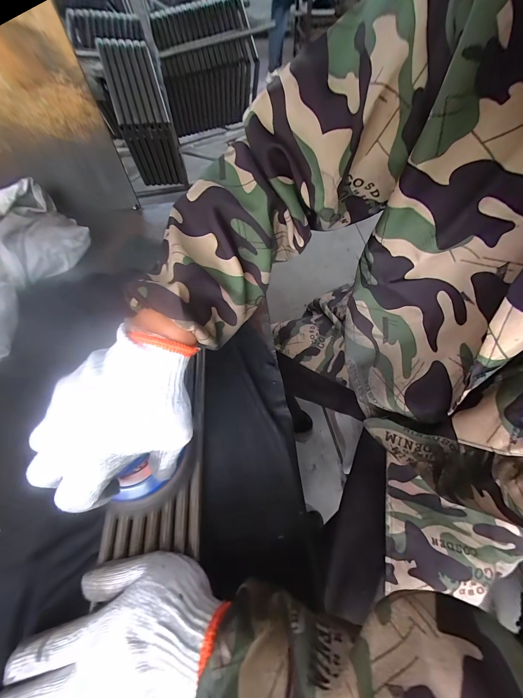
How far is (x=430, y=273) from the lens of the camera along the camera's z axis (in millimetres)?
219

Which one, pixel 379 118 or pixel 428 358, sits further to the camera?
pixel 428 358

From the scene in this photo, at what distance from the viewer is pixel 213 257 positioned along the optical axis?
0.221 meters

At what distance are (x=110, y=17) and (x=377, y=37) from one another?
184.4cm

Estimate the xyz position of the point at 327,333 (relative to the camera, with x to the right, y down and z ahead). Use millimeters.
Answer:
(122, -29, 484)

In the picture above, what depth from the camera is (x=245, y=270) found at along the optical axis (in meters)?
0.243

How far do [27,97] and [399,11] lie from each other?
506 mm

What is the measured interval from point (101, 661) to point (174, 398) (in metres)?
0.193

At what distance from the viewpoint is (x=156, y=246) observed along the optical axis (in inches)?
19.33

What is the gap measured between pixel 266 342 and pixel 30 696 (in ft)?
1.200

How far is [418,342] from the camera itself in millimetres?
255

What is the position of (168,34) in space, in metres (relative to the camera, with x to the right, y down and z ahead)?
(-0.358, -1.206, 1.006)

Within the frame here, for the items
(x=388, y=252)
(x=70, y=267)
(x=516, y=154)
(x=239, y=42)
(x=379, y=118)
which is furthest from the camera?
(x=239, y=42)

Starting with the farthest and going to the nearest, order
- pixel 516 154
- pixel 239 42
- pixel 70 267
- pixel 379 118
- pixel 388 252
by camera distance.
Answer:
pixel 239 42 > pixel 70 267 > pixel 388 252 > pixel 379 118 > pixel 516 154

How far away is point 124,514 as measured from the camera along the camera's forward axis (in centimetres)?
25.8

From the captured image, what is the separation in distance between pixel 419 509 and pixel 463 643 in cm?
21.0

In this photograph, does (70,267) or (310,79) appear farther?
(70,267)

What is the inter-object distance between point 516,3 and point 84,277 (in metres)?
0.540

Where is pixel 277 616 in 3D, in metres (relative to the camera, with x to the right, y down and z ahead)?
(0.011, 0.186, 0.183)

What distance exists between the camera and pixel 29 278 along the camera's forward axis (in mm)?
411

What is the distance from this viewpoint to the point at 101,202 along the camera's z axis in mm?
514

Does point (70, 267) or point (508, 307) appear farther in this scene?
point (70, 267)

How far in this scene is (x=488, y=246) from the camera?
0.609 ft
